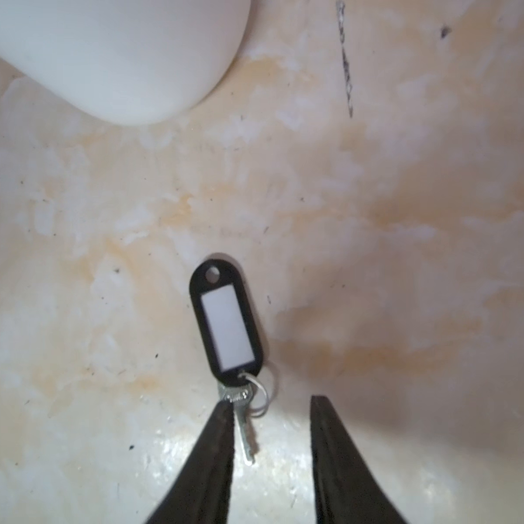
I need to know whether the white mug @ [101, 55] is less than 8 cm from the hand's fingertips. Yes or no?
No.
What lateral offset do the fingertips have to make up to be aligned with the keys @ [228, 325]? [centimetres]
1.6 cm to the left to line up with the keys @ [228, 325].
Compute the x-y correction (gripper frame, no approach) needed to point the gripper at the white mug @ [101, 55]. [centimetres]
To line the gripper up with the white mug @ [101, 55] in its own frame, it should move 4.8 cm to the left and 9.8 cm up.
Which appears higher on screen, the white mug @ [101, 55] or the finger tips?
In the picture, the white mug @ [101, 55] appears higher than the finger tips.
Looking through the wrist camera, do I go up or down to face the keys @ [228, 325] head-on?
Up, in its own frame.
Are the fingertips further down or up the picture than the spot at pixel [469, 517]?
In the picture, the fingertips appear further up.
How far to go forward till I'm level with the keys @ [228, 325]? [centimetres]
Close to 3.3 cm.
